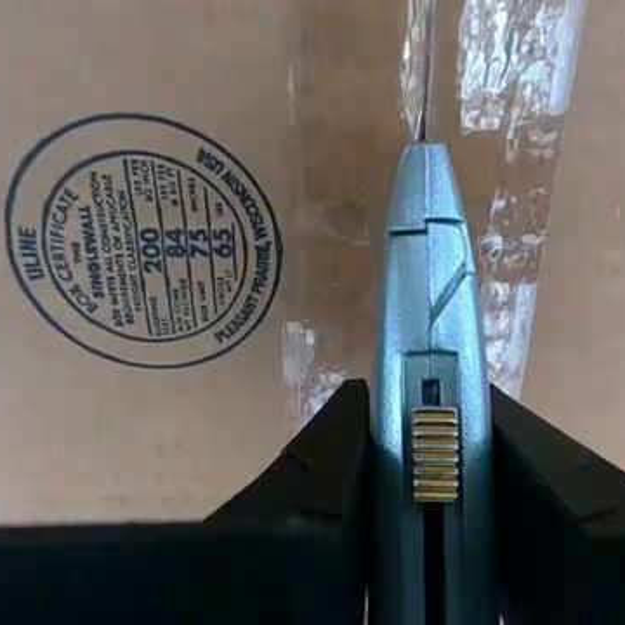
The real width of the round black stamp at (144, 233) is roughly 5 centimetres.
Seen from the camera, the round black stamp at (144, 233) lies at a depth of 11 centimetres.
